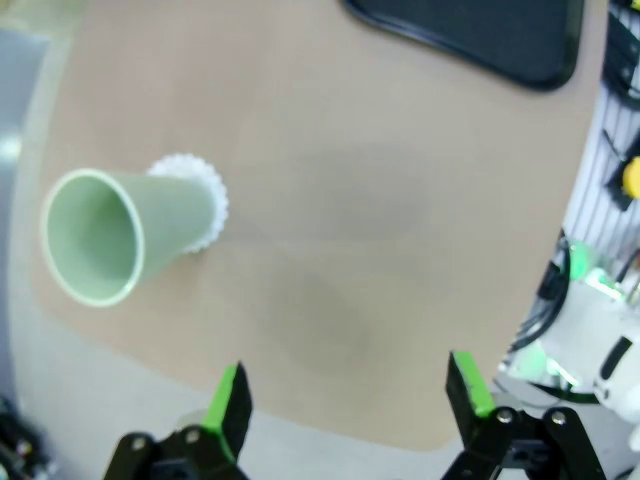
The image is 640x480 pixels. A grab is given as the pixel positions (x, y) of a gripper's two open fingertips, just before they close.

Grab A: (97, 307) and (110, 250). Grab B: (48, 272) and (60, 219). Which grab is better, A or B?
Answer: A

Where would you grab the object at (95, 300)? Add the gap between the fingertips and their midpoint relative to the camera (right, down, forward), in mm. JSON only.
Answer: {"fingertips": [[141, 164], [142, 297]], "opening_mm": 90, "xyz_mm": [-118, -8, 219]}

